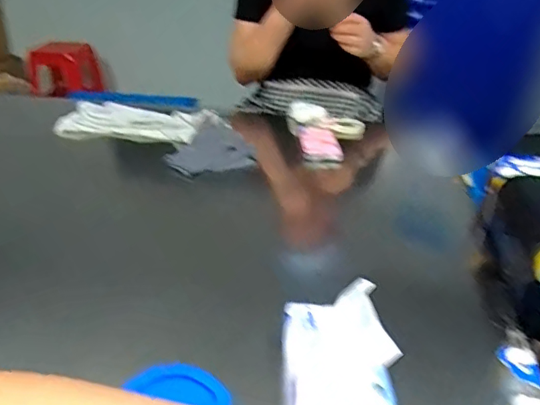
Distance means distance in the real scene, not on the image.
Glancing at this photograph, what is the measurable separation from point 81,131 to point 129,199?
0.280 metres

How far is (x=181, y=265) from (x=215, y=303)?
0.203 meters

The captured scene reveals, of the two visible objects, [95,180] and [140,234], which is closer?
[95,180]

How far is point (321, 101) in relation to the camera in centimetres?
129.2

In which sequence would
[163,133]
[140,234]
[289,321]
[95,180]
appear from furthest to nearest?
[140,234]
[95,180]
[163,133]
[289,321]

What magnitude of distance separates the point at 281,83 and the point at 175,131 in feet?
1.214

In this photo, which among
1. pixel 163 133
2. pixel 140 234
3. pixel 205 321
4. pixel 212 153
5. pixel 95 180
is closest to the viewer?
pixel 212 153

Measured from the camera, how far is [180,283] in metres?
1.595

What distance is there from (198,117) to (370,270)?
195.4cm

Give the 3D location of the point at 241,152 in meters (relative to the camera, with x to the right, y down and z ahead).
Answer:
(-0.057, -0.099, 1.017)

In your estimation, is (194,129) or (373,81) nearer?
(194,129)

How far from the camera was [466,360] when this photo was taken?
3.045 feet

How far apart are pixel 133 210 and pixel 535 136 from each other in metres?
2.152

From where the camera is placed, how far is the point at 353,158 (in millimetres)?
1335

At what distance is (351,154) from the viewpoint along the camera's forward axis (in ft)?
4.349

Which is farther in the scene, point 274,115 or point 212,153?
point 274,115

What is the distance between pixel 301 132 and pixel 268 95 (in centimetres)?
27.3

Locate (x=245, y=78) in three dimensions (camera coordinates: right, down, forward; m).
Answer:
(-0.064, -0.323, 1.344)

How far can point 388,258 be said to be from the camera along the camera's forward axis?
2.876m

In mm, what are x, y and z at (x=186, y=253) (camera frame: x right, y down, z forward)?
(-253, 155, 1554)

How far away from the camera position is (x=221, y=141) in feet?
3.344

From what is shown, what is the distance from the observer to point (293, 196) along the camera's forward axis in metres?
1.440

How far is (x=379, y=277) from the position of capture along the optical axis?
2833 millimetres
